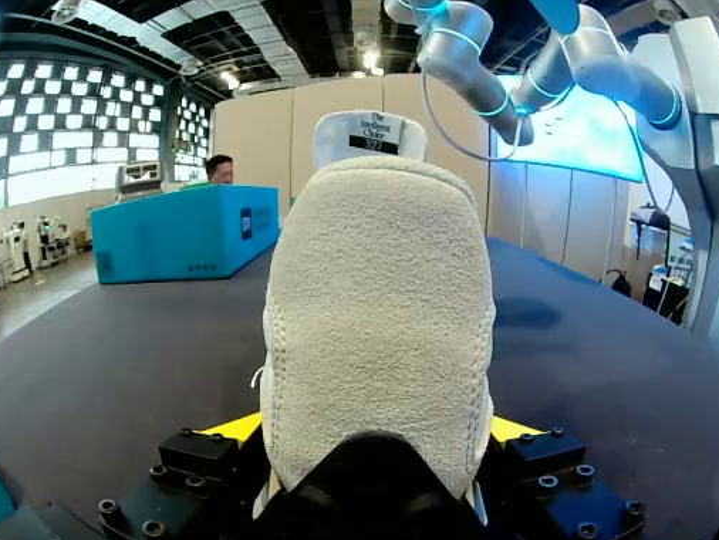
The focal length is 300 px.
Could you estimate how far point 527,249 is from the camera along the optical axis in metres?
2.209

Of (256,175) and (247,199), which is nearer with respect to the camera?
(247,199)

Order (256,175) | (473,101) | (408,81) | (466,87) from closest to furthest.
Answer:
(466,87) < (473,101) < (408,81) < (256,175)

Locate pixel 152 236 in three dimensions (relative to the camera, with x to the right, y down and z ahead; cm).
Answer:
(-33.2, -6.2, 39.9)

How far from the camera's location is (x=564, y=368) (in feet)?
0.605

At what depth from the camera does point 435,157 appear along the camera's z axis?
6.973 ft

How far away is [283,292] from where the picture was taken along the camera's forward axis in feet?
0.250

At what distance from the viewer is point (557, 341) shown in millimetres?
227

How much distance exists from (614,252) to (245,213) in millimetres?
3058

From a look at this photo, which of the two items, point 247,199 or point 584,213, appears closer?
point 247,199

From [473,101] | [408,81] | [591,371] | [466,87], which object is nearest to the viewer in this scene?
[591,371]

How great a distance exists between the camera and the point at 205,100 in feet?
19.172

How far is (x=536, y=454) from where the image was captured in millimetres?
59

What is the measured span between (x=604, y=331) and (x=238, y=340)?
0.369 m

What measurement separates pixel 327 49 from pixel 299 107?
4.185 m

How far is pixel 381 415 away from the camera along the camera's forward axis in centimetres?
6.7

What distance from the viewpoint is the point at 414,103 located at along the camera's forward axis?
2054mm

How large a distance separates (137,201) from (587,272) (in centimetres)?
301.1

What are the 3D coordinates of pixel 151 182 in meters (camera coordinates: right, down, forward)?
(-2.497, -1.117, 2.877)

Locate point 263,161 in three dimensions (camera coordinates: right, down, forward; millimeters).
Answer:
(-843, -968, 2436)

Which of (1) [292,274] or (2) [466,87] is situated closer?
(1) [292,274]

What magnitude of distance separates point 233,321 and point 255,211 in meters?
0.336

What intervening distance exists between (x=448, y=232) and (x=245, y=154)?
2793 millimetres
